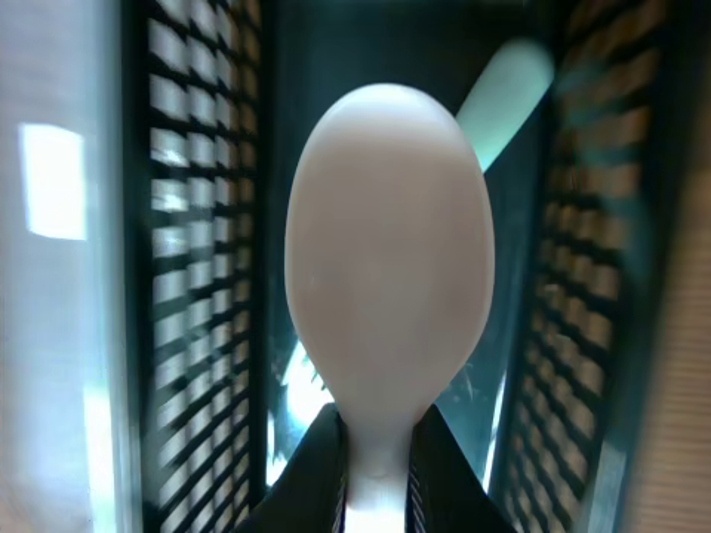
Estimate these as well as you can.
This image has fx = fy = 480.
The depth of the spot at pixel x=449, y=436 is 3.0 in.
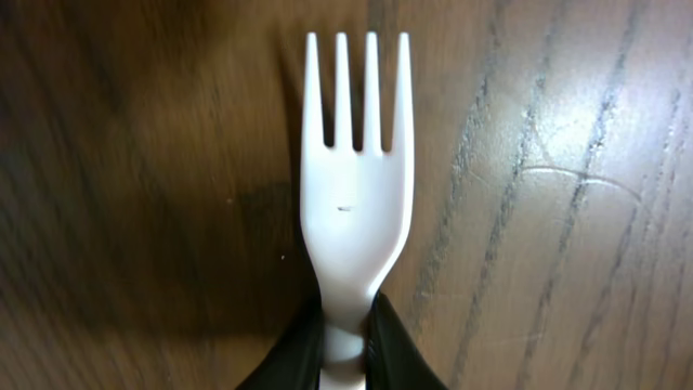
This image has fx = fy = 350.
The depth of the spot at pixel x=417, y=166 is 3.1 in.
